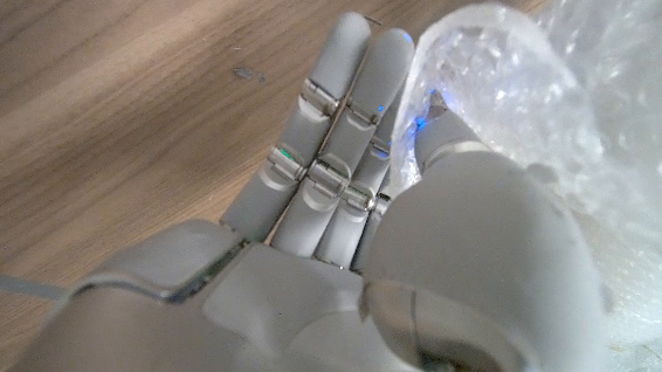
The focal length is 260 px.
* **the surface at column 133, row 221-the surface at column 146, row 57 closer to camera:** surface at column 146, row 57
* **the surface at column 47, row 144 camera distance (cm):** 19.8
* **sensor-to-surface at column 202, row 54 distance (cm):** 21.0
